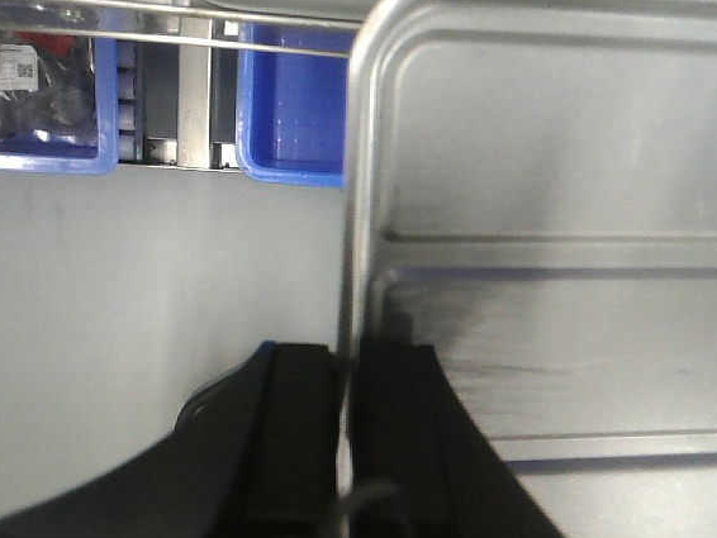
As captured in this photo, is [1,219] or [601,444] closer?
[601,444]

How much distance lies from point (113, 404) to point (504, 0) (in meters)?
0.994

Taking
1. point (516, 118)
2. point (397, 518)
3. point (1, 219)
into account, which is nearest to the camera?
point (397, 518)

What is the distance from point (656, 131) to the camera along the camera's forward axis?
0.133 m

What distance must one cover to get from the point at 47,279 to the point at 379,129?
38.09 inches

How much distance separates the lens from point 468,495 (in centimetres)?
7.6

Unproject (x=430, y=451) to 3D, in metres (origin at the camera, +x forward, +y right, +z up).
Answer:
(0.085, 0.010, -0.024)

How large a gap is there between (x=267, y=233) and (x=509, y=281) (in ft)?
2.926

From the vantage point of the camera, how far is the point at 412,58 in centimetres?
11.8

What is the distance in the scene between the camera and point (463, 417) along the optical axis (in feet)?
0.311

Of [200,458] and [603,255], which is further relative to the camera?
[603,255]

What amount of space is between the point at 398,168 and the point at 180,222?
874mm

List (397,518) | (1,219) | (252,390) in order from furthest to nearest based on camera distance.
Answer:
1. (1,219)
2. (252,390)
3. (397,518)

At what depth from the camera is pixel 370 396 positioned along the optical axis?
0.322ft

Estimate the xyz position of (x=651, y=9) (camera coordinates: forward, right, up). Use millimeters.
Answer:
(122, 56, 50)

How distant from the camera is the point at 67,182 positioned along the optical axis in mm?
972

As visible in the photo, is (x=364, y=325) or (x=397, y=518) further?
(x=364, y=325)

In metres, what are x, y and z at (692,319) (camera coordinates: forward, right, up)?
(0.146, 0.075, -0.011)

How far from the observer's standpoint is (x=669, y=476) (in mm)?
156

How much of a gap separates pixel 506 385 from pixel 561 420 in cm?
1.6

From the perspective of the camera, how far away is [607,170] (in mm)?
133

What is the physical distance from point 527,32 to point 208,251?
2.905ft

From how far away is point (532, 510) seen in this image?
7.4 cm
